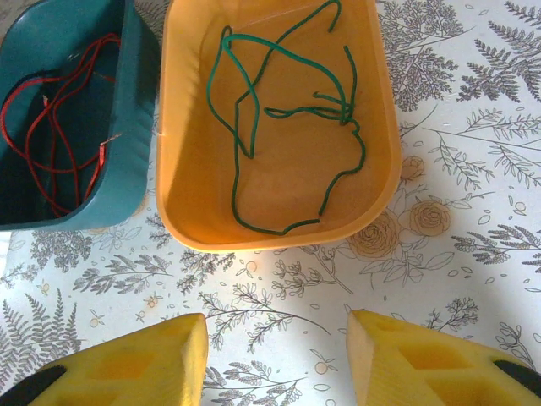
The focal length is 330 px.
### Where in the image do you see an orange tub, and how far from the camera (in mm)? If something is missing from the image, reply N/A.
(386, 152), 197 mm

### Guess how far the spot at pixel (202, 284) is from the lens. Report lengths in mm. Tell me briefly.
Around 275 mm.

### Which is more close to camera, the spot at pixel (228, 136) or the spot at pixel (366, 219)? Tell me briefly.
The closer one is the spot at pixel (366, 219).

